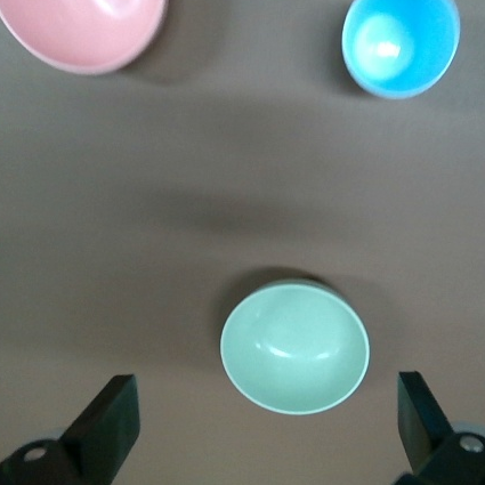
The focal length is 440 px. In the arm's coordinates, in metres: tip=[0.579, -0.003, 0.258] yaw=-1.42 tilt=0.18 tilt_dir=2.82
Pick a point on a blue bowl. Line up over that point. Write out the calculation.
Blue bowl: at (401, 33)
Spot straight below the gripper: (306, 206)
Offset right in the picture ≈ 0.077 m
Offset up in the picture ≈ 0.148 m
Picture right, in the arm's axes = (cos(yaw), sin(yaw)) = (cos(-1.42), sin(-1.42)) = (0.150, -0.989)
Picture up, in the arm's axes = (-sin(yaw), cos(yaw)) = (0.989, 0.150)
Move = offset right * picture right + offset up * picture up = 0.077 * (0.150, -0.989) + 0.148 * (0.989, 0.150) = (0.158, -0.054) m
Target = tip + move = (0.579, -0.003) + (0.158, -0.054) = (0.737, -0.057) m
Length of the move = sqrt(0.158^2 + (-0.054)^2) = 0.167 m
Lined up before the move (within 0.02 m)? 0.167 >= 0.02, so no
